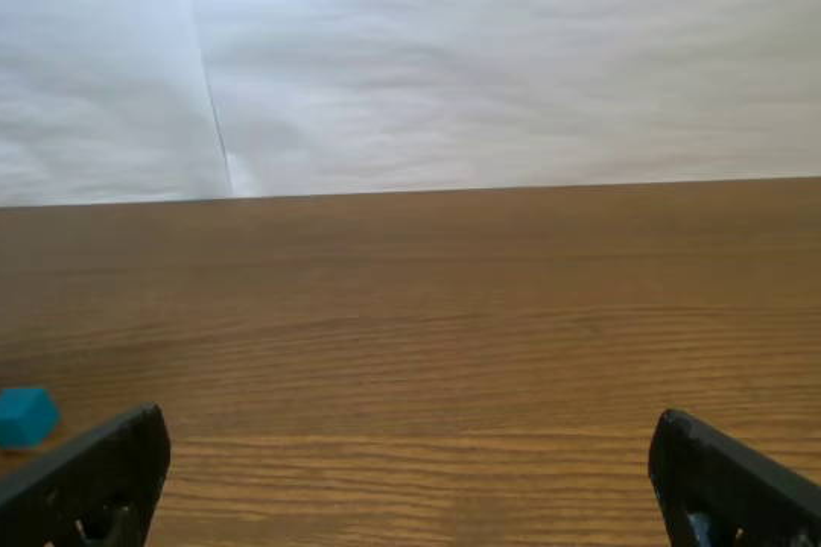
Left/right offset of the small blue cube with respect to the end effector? Best guess: 24.2cm left.
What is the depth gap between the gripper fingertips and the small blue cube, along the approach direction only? Close to 15.2cm.
